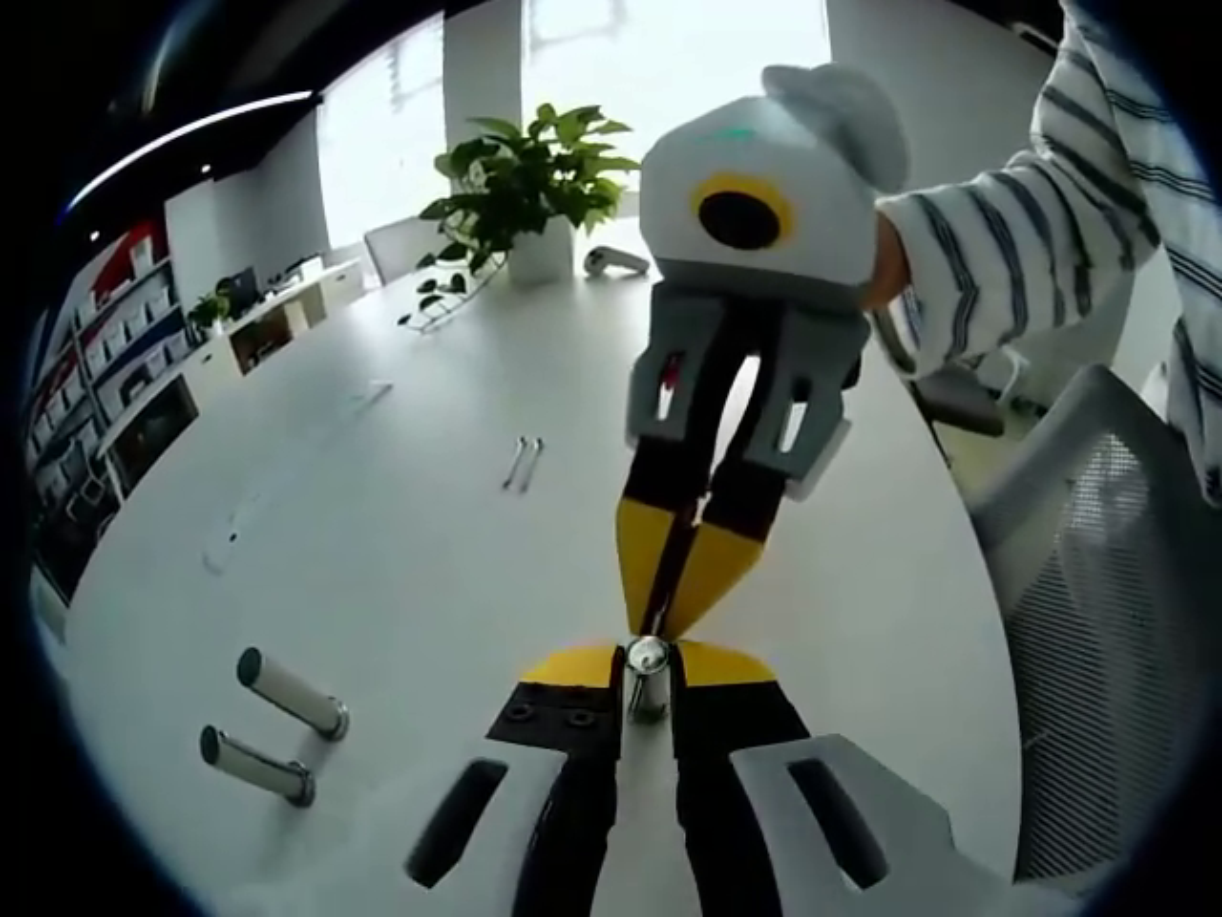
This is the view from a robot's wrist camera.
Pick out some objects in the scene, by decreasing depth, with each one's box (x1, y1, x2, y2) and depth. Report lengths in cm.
- gray mesh chair: [365, 218, 441, 285]; 115.0 cm
- green potted plant: [418, 103, 640, 308]; 54.9 cm

